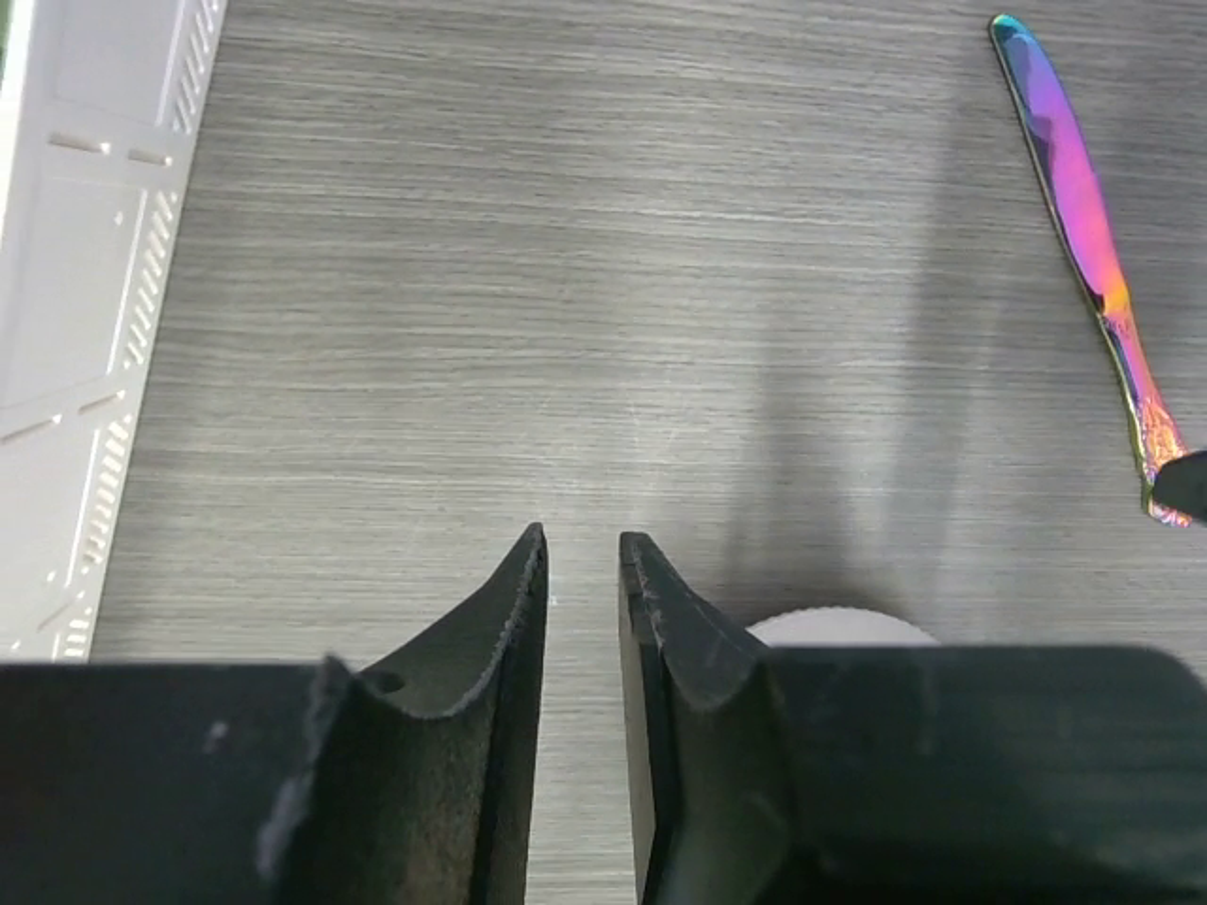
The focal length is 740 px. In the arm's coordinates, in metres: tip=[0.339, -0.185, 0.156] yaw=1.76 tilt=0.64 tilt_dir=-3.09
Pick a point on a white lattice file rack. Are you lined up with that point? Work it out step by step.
White lattice file rack: at (76, 283)
Spot straight below the gripper: (555, 416)
Gap right in the picture ≈ -0.137 m
Gap up in the picture ≈ 0.052 m
Picture right, in the arm's axes = (cos(yaw), sin(yaw)) = (cos(1.76), sin(1.76)) = (-0.188, 0.982)
Picture up, in the arm's axes = (-sin(yaw), cos(yaw)) = (-0.982, -0.188)
Move = gap right × picture right + gap up × picture up = -0.137 × (-0.188, 0.982) + 0.052 × (-0.982, -0.188) = (-0.025, -0.144) m
Target = tip + move = (0.339, -0.185) + (-0.025, -0.144) = (0.314, -0.329) m
Length of the move = √((-0.025)² + (-0.144)²) = 0.146 m
Lined up (within 0.02 m)? 0.146 ≥ 0.02, so no
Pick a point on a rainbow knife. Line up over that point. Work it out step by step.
Rainbow knife: at (1085, 210)
Spot straight below the gripper: (555, 416)
Gap right in the picture ≈ 0.203 m
Gap up in the picture ≈ 0.077 m
Picture right, in the arm's axes = (cos(yaw), sin(yaw)) = (cos(1.76), sin(1.76)) = (-0.188, 0.982)
Picture up, in the arm's axes = (-sin(yaw), cos(yaw)) = (-0.982, -0.188)
Move = gap right × picture right + gap up × picture up = 0.203 × (-0.188, 0.982) + 0.077 × (-0.982, -0.188) = (-0.114, 0.185) m
Target = tip + move = (0.339, -0.185) + (-0.114, 0.185) = (0.225, 0.000) m
Length of the move = √((-0.114)² + 0.185²) = 0.217 m
Lined up before the move (within 0.02 m)? 0.217 ≥ 0.02, so no
